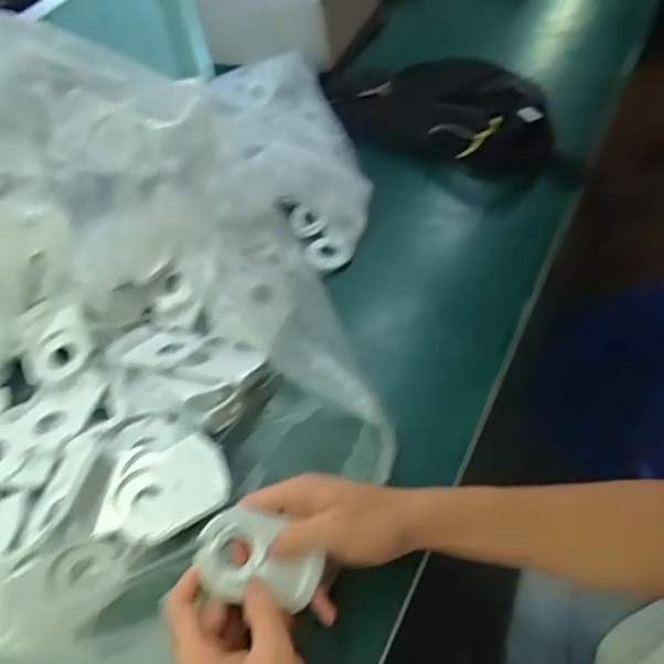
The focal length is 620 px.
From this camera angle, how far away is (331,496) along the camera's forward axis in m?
0.420

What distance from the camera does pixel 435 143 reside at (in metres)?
0.690

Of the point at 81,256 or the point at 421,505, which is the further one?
the point at 81,256

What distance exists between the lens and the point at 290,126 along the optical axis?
74.4 centimetres

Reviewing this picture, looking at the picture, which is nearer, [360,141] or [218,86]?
[360,141]

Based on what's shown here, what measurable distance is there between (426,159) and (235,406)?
365 millimetres

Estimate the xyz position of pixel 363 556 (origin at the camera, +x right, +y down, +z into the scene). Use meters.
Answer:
(0.021, 0.150, 0.416)

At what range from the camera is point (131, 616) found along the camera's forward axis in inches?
17.12

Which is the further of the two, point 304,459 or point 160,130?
point 160,130

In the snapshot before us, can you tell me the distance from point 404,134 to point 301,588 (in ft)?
1.598

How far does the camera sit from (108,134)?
1.971ft

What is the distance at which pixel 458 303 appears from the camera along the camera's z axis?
0.648 meters

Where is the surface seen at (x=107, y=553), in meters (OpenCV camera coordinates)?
(-0.162, 0.160, 0.450)

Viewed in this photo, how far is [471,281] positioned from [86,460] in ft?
1.367

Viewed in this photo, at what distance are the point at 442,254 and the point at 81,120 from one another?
38.8 centimetres

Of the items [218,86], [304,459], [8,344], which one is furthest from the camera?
[218,86]

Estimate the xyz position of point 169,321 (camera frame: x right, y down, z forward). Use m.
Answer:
(-0.152, -0.010, 0.579)

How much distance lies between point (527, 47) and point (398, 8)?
430 mm

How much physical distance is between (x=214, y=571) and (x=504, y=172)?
52.7 centimetres

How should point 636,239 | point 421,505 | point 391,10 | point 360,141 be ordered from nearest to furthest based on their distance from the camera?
point 421,505 < point 360,141 < point 391,10 < point 636,239

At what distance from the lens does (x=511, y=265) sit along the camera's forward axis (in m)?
0.673

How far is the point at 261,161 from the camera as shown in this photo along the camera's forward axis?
0.638 m

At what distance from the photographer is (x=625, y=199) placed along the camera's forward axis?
1.307 meters
